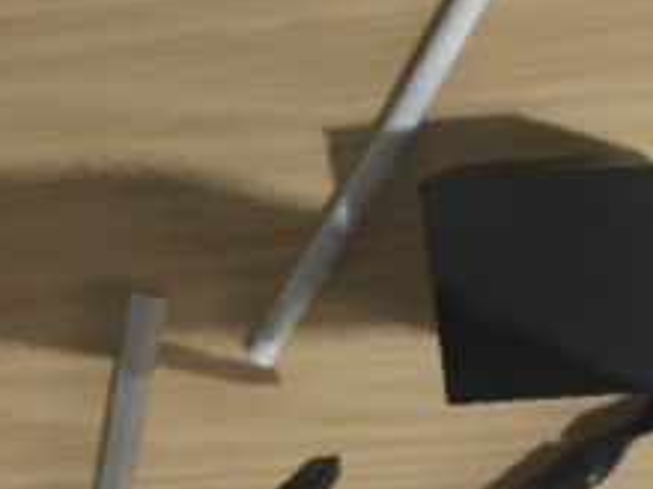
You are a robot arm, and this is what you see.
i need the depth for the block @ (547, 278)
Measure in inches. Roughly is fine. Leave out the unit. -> 5
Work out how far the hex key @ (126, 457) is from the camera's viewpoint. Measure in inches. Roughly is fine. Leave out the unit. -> 8
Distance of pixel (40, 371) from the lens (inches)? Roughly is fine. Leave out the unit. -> 8
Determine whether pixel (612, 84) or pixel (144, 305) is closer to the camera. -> pixel (612, 84)
